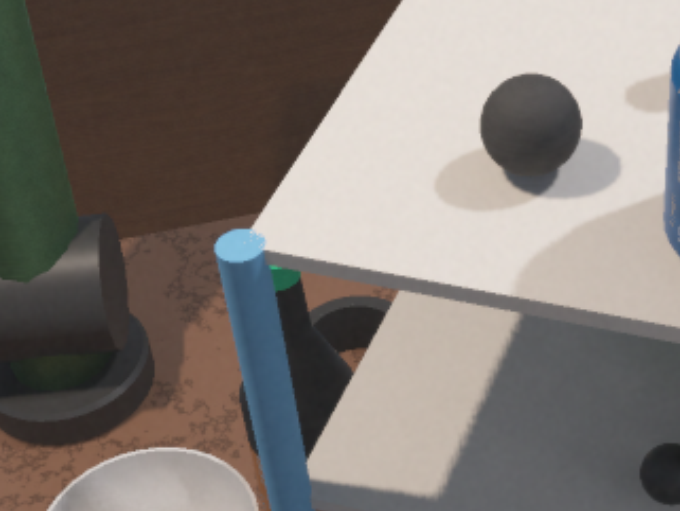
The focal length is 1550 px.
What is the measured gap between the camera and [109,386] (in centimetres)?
123.6

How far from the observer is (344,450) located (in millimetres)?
766

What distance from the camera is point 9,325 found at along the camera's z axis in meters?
1.179

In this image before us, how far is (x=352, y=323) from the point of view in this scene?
127.0cm

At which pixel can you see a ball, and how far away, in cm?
(670,473), 69.9 cm

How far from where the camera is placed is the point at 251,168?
111.55 inches

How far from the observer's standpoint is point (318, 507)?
2.453 ft

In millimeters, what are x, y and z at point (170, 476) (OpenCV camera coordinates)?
(-126, 163, 1143)

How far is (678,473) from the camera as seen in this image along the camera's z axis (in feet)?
2.292

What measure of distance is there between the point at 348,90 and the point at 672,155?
0.189m

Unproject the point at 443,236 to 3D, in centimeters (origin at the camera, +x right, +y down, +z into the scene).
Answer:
(4.3, -0.8, 63.7)

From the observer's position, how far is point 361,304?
4.130 ft
